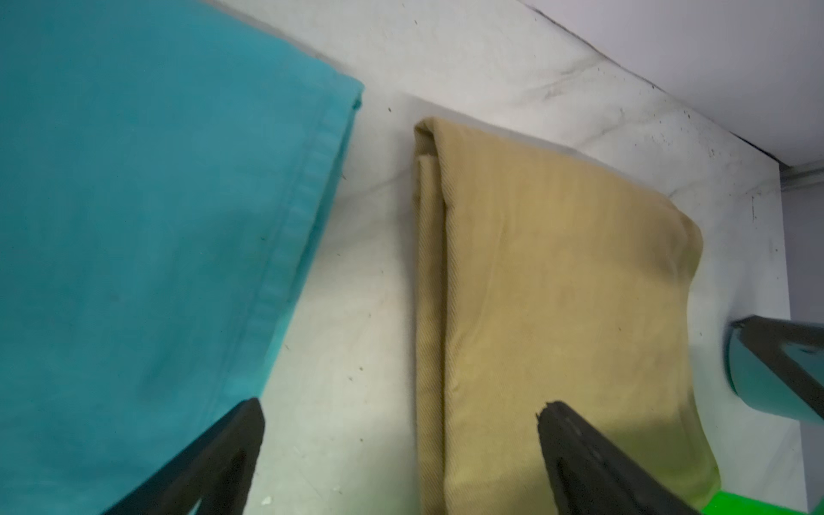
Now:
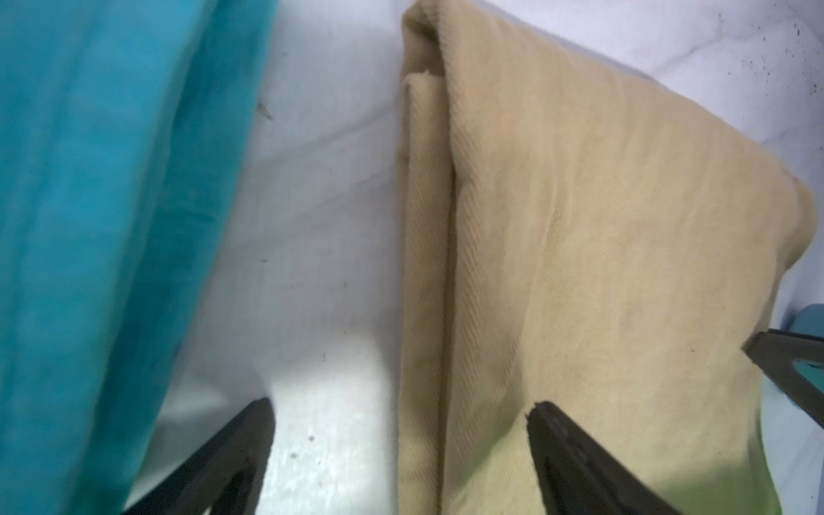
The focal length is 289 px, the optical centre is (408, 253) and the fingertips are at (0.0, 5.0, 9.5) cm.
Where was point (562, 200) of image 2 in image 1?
[508, 220]
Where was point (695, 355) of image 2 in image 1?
[622, 333]
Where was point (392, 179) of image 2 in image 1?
[410, 210]
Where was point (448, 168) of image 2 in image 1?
[441, 202]
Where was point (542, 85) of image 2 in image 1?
[493, 160]
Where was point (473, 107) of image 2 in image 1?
[452, 171]
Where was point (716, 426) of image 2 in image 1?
[646, 388]
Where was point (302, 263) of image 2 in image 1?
[359, 257]
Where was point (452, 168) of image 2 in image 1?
[444, 204]
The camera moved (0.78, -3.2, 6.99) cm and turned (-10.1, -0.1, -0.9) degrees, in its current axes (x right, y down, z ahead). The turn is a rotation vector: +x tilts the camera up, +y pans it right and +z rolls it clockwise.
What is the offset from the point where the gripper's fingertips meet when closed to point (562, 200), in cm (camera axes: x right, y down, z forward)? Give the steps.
Same point in image 1: (508, 220)
Lens distortion: small
Corrected for the turn = (508, 220) rotated by (10.1, 0.1, 0.9) degrees = (513, 168)
Disparity in x = 513 - 562 = -49 px
Pixels from centre = 513 - 408 = 105 px
Depth = (focal length * move right - pixels from centre * move ahead) / disparity = (289 * 0.78 - 105 * 6.99) / (-49) = (225.42 - 733.95) / (-49) = -508.53 / (-49) = 10.4 cm
Right of the camera = (x - centre x) * depth / focal length = (562 - 408) * 10.4 / 289 = 5.5 cm
Down from the camera = (y - centre y) * depth / focal length = (200 - 253) * 10.4 / 289 = -1.9 cm
Offset = (right, down, depth) - fingertips = (5.5, -1.9, 10.4) - (0.0, 5.0, 9.5) = (5.5, -6.9, 0.9) cm
Between the fingers? no
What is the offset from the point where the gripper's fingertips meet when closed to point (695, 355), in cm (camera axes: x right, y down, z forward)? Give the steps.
Same point in image 1: (622, 333)
Lens distortion: small
Corrected for the turn = (622, 333) rotated by (10.1, 0.1, 0.9) degrees = (615, 283)
Disparity in x = 615 - 695 = -80 px
Pixels from centre = 615 - 408 = 207 px
Depth = (focal length * move right - pixels from centre * move ahead) / disparity = (289 * 0.78 - 207 * 6.99) / (-80) = (225.42 - 1446.93) / (-80) = -1221.51 / (-80) = 15.3 cm
Right of the camera: about 15.3 cm
Down from the camera: about 5.1 cm
Offset = (right, down, depth) - fingertips = (15.3, 5.1, 15.3) - (0.0, 5.0, 9.5) = (15.3, 0.1, 5.8) cm
Between the fingers? no
